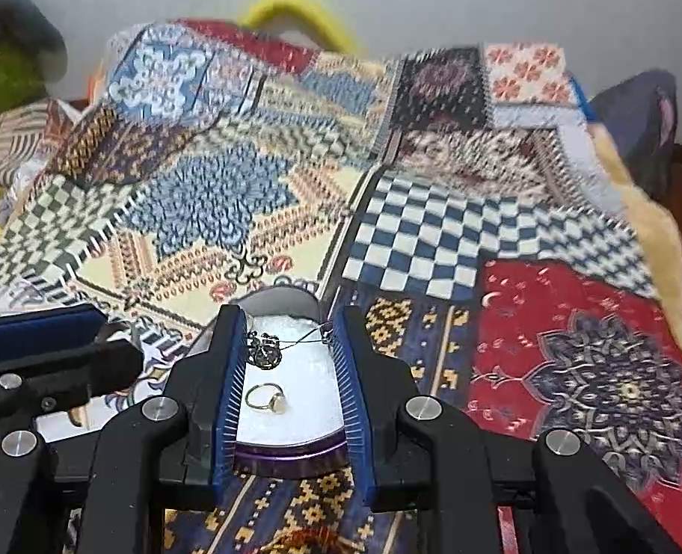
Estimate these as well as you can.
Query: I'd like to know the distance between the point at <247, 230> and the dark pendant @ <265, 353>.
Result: 10.6 cm
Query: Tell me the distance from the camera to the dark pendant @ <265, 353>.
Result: 24.2 cm
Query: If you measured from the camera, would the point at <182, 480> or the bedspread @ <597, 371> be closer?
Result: the point at <182, 480>
